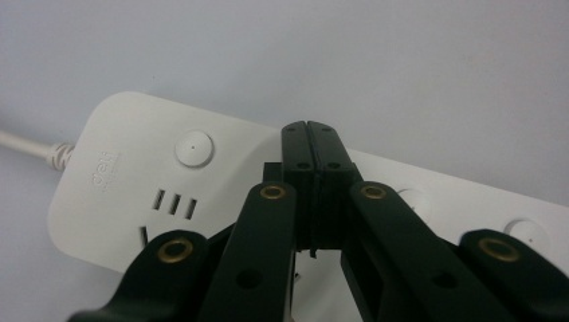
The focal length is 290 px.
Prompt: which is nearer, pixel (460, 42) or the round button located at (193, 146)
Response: the round button located at (193, 146)

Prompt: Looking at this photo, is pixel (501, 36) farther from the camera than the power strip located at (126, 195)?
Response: yes

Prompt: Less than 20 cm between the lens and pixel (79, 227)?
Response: yes

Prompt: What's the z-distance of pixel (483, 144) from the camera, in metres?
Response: 0.15 m

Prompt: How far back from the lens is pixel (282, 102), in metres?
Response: 0.15 m

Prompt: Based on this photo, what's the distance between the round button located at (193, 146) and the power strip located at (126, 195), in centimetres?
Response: 3 cm

